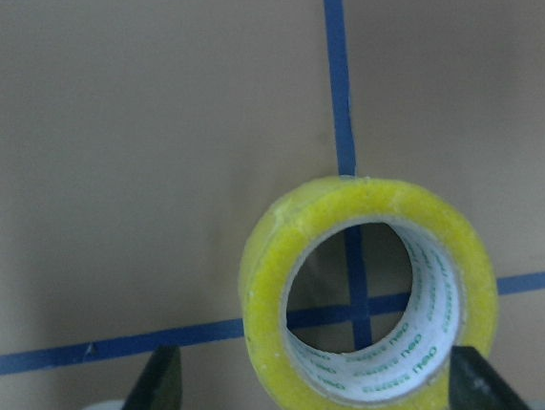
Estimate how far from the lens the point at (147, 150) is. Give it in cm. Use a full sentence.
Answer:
The depth of the point at (147, 150) is 21.8 cm.
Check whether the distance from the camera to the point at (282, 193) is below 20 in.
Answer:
Yep
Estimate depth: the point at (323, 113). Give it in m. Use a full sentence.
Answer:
Relative to the camera, the point at (323, 113) sits at a depth of 0.227 m.
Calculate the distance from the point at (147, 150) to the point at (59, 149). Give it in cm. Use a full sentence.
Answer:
The point at (59, 149) lies at a distance from the point at (147, 150) of about 4.1 cm.
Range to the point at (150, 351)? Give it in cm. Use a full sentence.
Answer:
In camera coordinates, the point at (150, 351) has a depth of 22.8 cm.
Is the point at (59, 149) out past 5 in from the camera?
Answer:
Yep
